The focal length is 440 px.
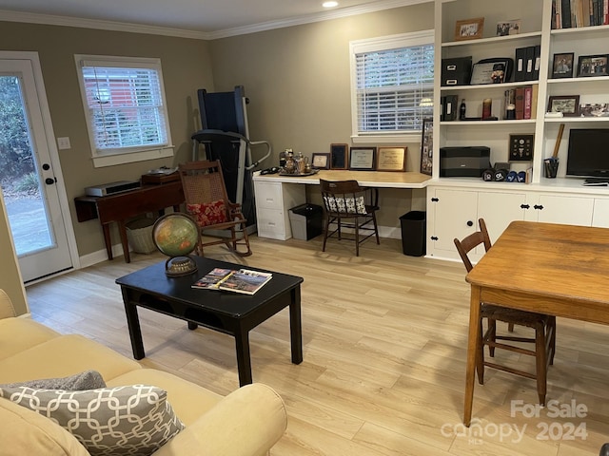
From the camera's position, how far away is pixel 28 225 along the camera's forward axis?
4195 mm

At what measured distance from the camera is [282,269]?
419 cm

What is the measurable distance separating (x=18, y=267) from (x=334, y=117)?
3.39 meters

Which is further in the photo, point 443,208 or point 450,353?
point 443,208

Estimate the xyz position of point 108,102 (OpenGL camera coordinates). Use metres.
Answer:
(-2.10, 1.35, -4.76)

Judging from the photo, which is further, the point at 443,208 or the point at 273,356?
the point at 443,208

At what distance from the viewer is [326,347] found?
2.84m

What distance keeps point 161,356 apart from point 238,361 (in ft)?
2.67

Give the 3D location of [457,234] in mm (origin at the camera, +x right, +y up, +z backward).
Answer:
(1395, -57, -4059)

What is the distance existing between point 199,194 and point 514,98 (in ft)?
10.0

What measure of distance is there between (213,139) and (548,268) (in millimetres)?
4107

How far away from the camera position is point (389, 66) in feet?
15.1

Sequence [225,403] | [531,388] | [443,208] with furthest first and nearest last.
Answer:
[443,208]
[531,388]
[225,403]

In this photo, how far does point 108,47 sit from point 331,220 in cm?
300

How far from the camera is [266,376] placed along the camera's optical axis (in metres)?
2.55

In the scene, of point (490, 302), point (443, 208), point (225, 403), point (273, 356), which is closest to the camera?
point (225, 403)

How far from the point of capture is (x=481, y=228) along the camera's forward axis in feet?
7.96

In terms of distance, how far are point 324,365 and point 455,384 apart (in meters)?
0.74

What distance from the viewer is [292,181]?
15.7 ft

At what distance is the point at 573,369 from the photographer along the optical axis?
2451 millimetres

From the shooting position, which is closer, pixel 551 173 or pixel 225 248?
pixel 551 173

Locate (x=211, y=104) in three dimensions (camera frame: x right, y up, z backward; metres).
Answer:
(-1.11, 1.49, -5.32)

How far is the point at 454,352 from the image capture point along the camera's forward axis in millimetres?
2684
